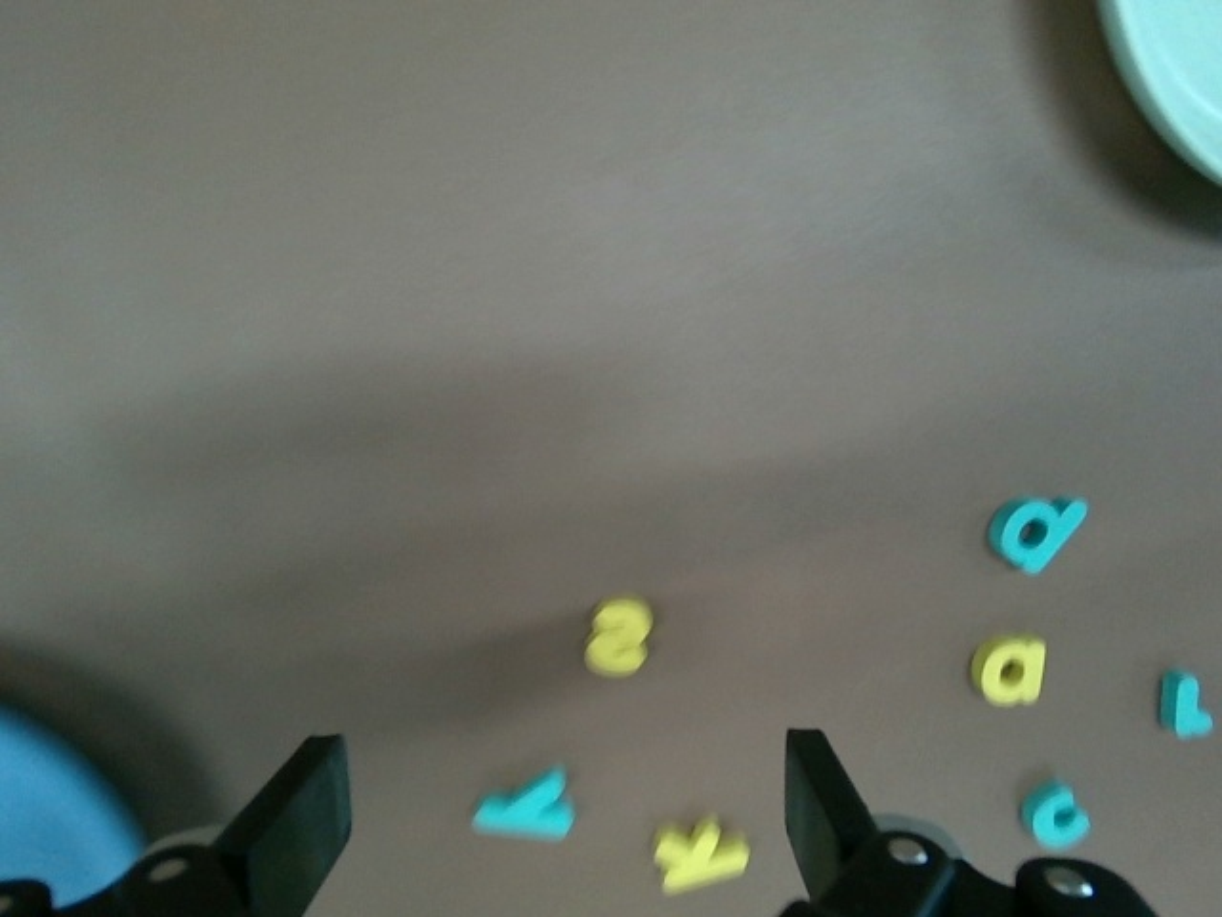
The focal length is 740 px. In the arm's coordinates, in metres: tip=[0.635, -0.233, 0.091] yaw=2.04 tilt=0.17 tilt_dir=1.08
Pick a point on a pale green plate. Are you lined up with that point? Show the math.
Pale green plate: pixel (1175, 67)
Spot straight below the gripper: (560, 581)
Error right in the image ≈ 0.201 m
Error up in the image ≈ 0.165 m
Image right, in the arm's axes = (cos(yaw), sin(yaw)) = (cos(2.04), sin(2.04)) = (-0.452, 0.892)
Image up, in the arm's axes = (-sin(yaw), cos(yaw)) = (-0.892, -0.452)
Move = error right × image right + error up × image up = 0.201 × (-0.452, 0.892) + 0.165 × (-0.892, -0.452) = (-0.238, 0.105) m
New position = tip + move = (0.635, -0.233) + (-0.238, 0.105) = (0.397, -0.128) m
Length of the move = √((-0.238)² + 0.105²) = 0.260 m
Lined up (within 0.02 m)? 0.260 ≥ 0.02, so no
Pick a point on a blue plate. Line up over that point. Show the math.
Blue plate: pixel (60, 803)
Spot straight below the gripper: (560, 581)
Error right in the image ≈ -0.170 m
Error up in the image ≈ -0.063 m
Image right, in the arm's axes = (cos(yaw), sin(yaw)) = (cos(2.04), sin(2.04)) = (-0.452, 0.892)
Image up, in the arm's axes = (-sin(yaw), cos(yaw)) = (-0.892, -0.452)
Move = error right × image right + error up × image up = -0.170 × (-0.452, 0.892) + (-0.063) × (-0.892, -0.452) = (0.133, -0.123) m
New position = tip + move = (0.635, -0.233) + (0.133, -0.123) = (0.768, -0.356) m
Length of the move = √(0.133² + (-0.123)²) = 0.181 m
Lined up already (within 0.02 m)? 0.181 ≥ 0.02, so no
